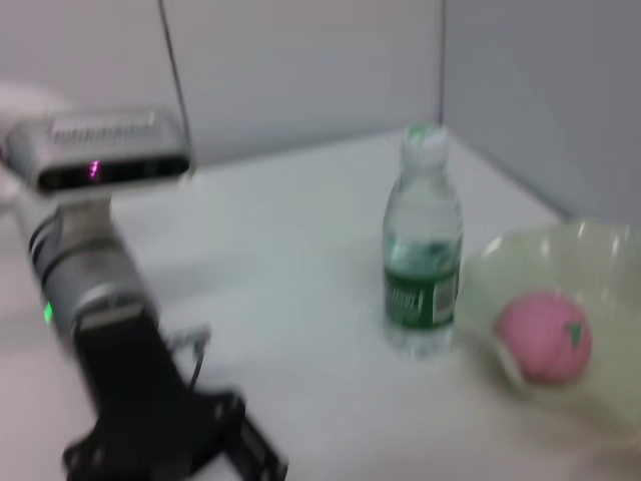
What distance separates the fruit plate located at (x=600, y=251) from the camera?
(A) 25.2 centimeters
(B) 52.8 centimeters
B
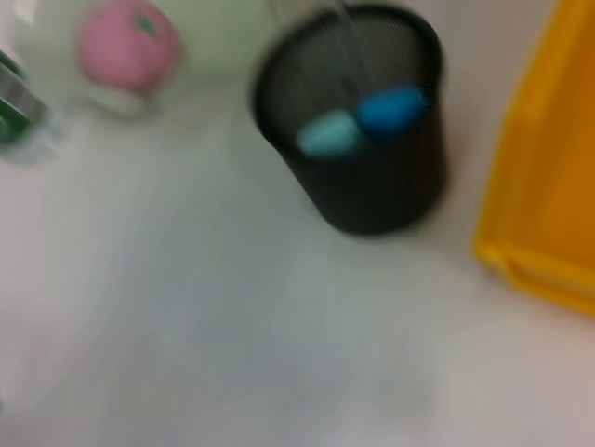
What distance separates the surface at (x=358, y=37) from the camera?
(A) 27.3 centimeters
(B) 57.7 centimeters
A
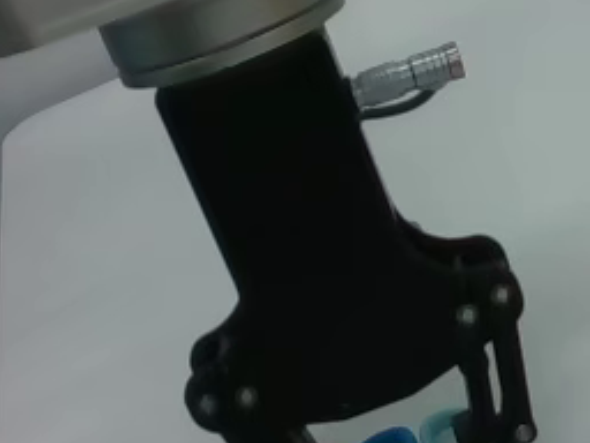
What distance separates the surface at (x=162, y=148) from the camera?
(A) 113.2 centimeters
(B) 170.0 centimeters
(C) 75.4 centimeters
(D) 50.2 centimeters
C
